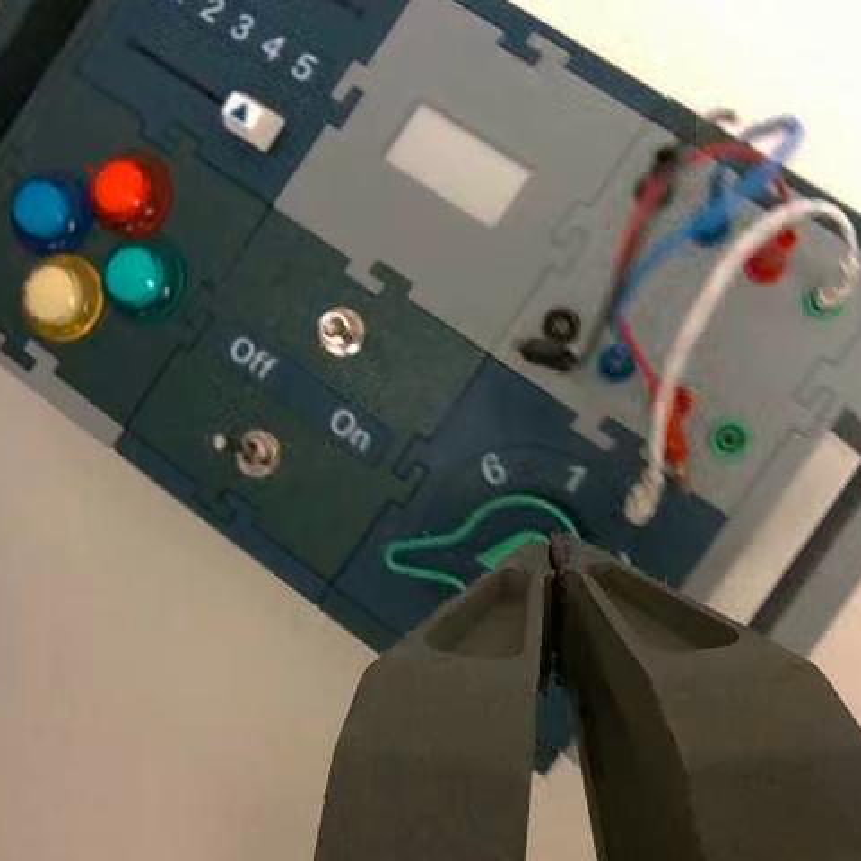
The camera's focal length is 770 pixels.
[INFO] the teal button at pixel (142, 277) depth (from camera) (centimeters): 28.0
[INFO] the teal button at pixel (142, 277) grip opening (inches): 1.1
